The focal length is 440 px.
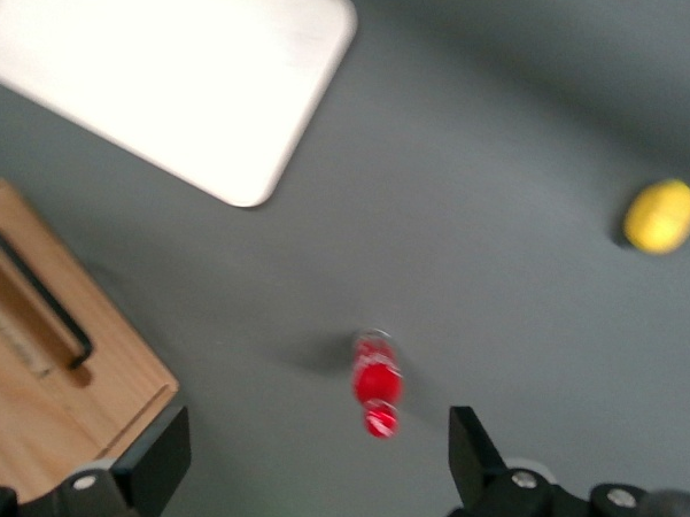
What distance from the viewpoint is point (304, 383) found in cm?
59.5

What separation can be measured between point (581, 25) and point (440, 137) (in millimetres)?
204

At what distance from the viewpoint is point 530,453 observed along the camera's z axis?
2.019 ft

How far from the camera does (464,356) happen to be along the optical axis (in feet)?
1.930

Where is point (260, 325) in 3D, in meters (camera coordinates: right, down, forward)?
(-0.112, 0.089, 0.580)

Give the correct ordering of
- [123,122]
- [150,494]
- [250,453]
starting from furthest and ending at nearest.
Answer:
[250,453] > [123,122] > [150,494]

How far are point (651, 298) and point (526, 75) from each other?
1.085 ft

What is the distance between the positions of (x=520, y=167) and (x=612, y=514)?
513mm

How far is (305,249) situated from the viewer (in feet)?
1.842

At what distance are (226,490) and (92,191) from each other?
44.8 cm

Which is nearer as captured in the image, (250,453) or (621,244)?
(621,244)

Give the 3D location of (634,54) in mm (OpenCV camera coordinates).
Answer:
(340, -240, 521)

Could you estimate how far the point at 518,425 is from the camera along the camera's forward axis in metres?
0.607

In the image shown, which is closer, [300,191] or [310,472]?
[300,191]

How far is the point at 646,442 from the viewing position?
614 millimetres

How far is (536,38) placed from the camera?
51.7 cm

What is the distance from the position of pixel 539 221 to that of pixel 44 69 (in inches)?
24.63

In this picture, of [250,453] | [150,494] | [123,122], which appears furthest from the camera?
[250,453]

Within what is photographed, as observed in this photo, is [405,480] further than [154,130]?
Yes

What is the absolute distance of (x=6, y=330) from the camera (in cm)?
41.2

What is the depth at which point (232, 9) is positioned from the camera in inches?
20.03

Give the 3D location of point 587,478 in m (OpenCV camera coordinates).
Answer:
(0.345, 0.314, 0.623)

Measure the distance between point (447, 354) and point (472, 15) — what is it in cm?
41.6
